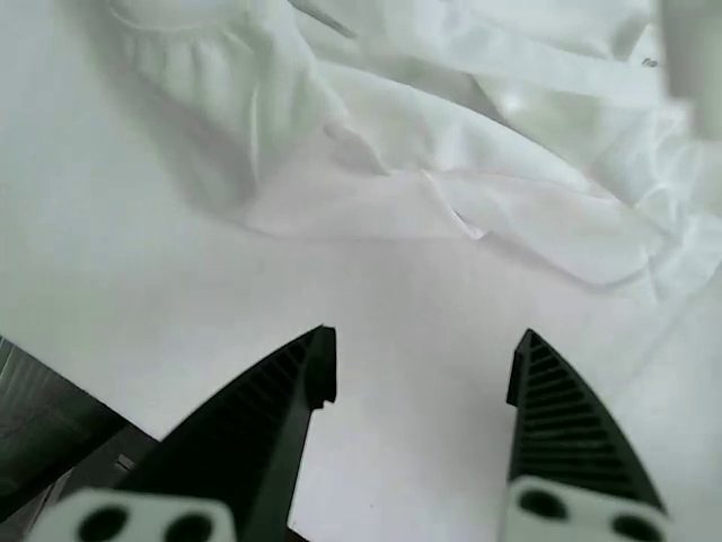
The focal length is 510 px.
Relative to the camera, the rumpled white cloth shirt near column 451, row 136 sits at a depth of 17.6 centimetres.
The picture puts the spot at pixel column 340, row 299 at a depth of 23.5 centimetres.
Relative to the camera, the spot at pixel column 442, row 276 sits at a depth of 22.5 centimetres.
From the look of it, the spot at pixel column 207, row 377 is 25.3 centimetres from the camera.
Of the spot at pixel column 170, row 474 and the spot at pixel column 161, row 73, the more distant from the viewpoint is the spot at pixel column 161, row 73.
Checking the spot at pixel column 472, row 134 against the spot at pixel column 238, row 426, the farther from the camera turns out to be the spot at pixel column 472, row 134.
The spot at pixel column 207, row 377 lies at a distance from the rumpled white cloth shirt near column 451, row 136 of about 16.6 centimetres.
